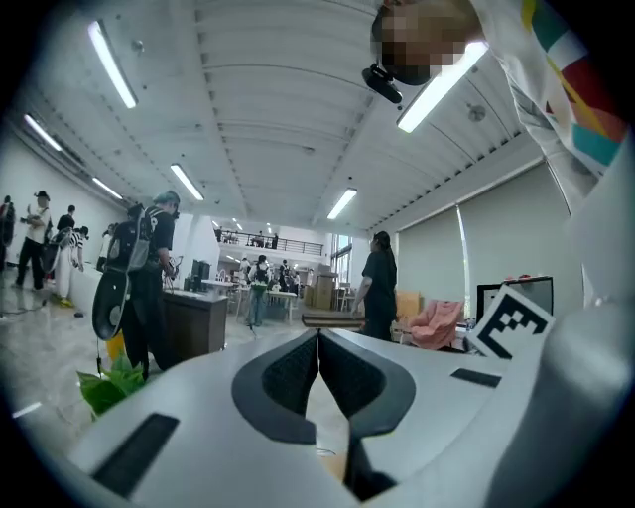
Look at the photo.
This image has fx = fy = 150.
Between the point at (x=445, y=266) and the point at (x=241, y=324), the lens is nearest to the point at (x=445, y=266).
The straight-line distance between the point at (x=329, y=175) and the point at (x=341, y=164) is 0.42 m.
Looking at the point at (x=324, y=257) and the point at (x=234, y=181), what sits nearer the lens is the point at (x=234, y=181).
Along the viewing axis, the point at (x=329, y=175) lies beyond the point at (x=341, y=164) by 0.39 m.
From the lens, the point at (x=209, y=289) is about 3.59 m away.
The segment joining the point at (x=445, y=266) and the point at (x=209, y=289) has a length of 5.61 m.
